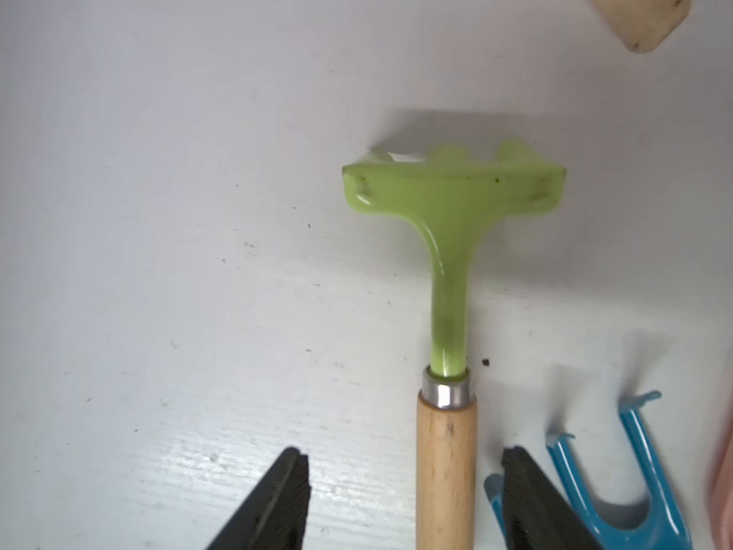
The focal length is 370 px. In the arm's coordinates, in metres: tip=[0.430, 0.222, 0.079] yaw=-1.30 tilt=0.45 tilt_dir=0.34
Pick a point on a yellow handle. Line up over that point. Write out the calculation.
Yellow handle: pixel (445, 426)
Spot straight below the gripper: (404, 378)
Gap right in the image ≈ 0.015 m
Gap up in the image ≈ -0.007 m
Image right, in the arm's axes = (cos(yaw), sin(yaw)) = (cos(-1.30), sin(-1.30)) = (0.267, -0.964)
Image up, in the arm's axes = (-sin(yaw), cos(yaw)) = (0.964, 0.267)
Move = gap right * image right + gap up * image up = 0.015 * (0.267, -0.964) + (-0.007) * (0.964, 0.267) = (-0.003, -0.016) m
Target = tip + move = (0.430, 0.222) + (-0.003, -0.016) = (0.427, 0.206) m
Length of the move = sqrt((-0.003)^2 + (-0.016)^2) = 0.016 m
Lined up before moving (within 0.02 m)? 0.016 < 0.02, so yes
